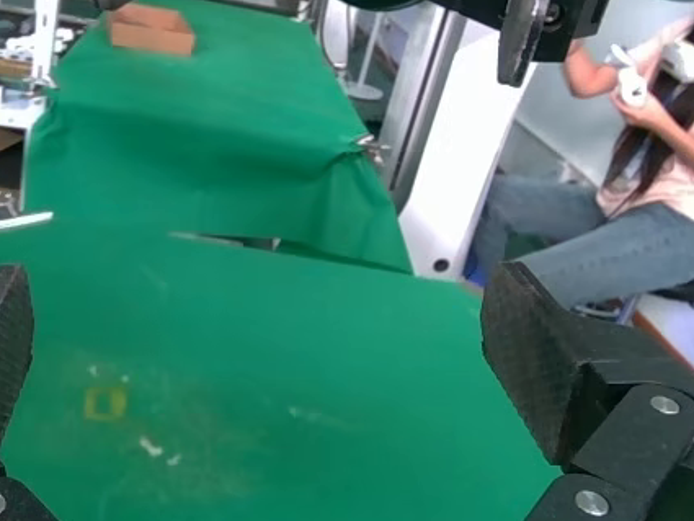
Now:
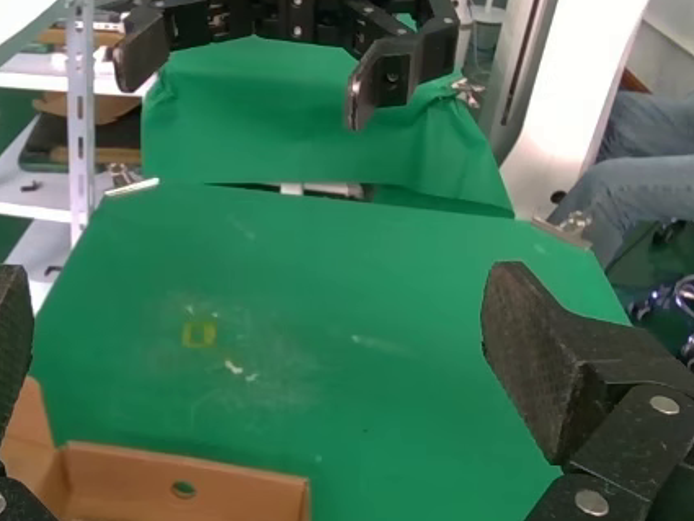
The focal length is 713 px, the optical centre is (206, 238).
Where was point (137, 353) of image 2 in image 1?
[27, 427]
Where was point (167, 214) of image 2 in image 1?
[64, 254]
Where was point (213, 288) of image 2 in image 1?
[121, 345]
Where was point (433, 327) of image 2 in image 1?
[378, 398]
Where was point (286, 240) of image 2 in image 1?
[205, 292]
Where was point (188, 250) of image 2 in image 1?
[90, 298]
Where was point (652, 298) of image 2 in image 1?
hidden
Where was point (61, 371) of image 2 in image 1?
out of view
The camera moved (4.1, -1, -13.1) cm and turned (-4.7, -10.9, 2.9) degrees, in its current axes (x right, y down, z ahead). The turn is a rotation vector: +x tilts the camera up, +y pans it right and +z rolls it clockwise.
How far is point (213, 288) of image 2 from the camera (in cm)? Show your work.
In image 1: (121, 345)
Lens distortion: small
Corrected for the turn = (121, 345) rotated by (4.7, 10.9, -2.9) degrees = (261, 286)
Disparity in x = 261 - 213 = 48 px
Pixels from centre = 261 - 206 = 55 px
Depth = (focal length · move right - pixels from centre · move ahead) / disparity = (713 · 4.1 - 55 · (-13.1)) / 48 = (2923.3 - (-720.5)) / 48 = 3643.8 / 48 = 75.9 cm
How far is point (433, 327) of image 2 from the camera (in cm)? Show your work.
In image 1: (378, 398)
Lens distortion: small
Corrected for the turn = (378, 398) rotated by (4.7, 10.9, -2.9) degrees = (534, 333)
Disparity in x = 534 - 433 = 101 px
Pixels from centre = 534 - 206 = 328 px
Depth = (focal length · move right - pixels from centre · move ahead) / disparity = (713 · 4.1 - 328 · (-13.1)) / 101 = (2923.3 - (-4296.8)) / 101 = 7220.1 / 101 = 71.5 cm
